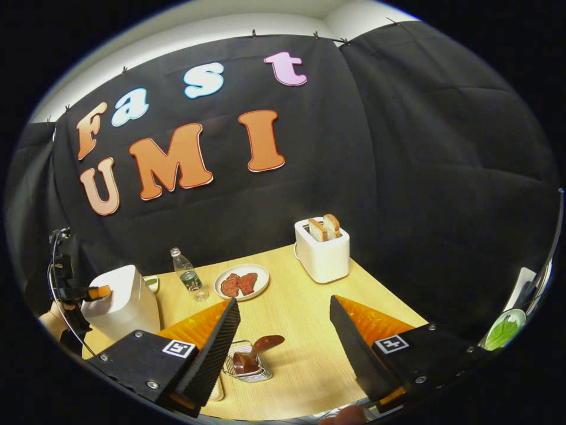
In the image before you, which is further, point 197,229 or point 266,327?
point 197,229

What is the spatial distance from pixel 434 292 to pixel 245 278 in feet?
2.81

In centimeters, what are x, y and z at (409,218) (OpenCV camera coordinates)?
(57.7, 2.6, 73.2)

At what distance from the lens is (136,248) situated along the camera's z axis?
749mm

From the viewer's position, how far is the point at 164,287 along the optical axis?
638mm

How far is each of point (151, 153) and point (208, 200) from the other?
0.37 m

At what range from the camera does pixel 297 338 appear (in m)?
0.35

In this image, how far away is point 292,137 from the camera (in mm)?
793

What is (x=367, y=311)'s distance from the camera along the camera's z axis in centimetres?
10.2

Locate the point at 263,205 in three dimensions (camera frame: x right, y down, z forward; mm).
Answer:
(-86, -35, 856)

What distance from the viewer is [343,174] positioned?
2.938 ft

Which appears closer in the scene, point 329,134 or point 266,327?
point 266,327

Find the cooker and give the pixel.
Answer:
(130, 306)

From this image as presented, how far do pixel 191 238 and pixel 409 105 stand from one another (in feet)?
3.94

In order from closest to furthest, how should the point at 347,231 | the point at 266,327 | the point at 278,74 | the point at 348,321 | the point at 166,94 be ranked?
the point at 348,321
the point at 266,327
the point at 166,94
the point at 278,74
the point at 347,231

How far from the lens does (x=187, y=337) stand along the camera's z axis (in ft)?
0.24

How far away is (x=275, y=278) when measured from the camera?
2.045 feet

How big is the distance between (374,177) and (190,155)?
35.69 inches
